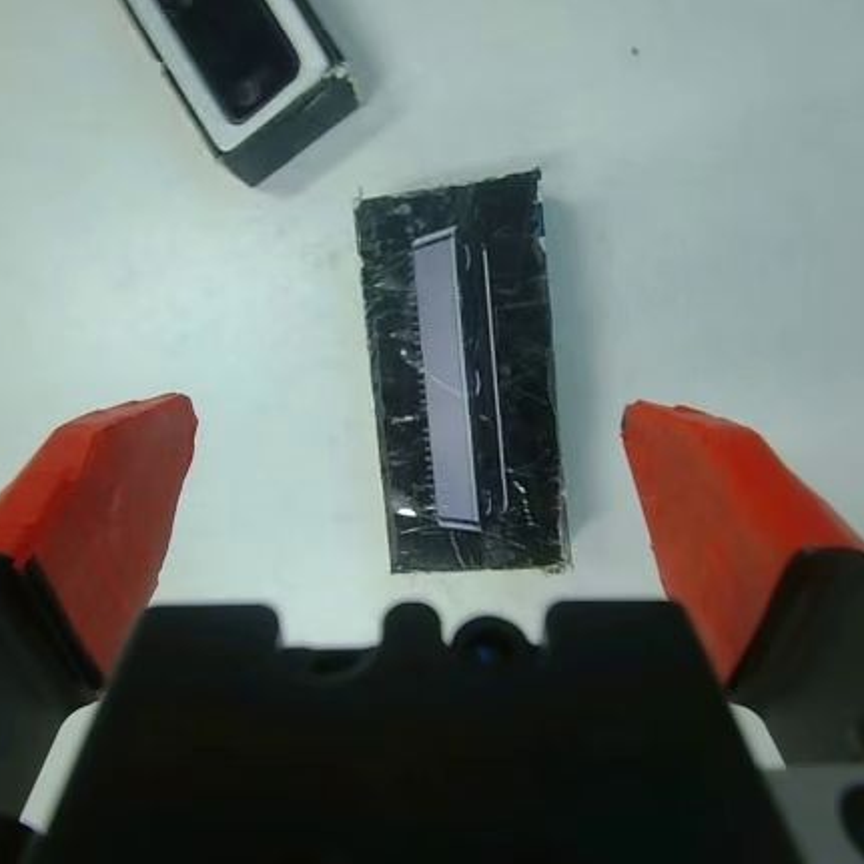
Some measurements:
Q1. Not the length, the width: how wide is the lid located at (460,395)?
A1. 5.3 cm.

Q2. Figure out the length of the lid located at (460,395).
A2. 10.8 cm.

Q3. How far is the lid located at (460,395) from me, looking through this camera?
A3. 17.2 cm.

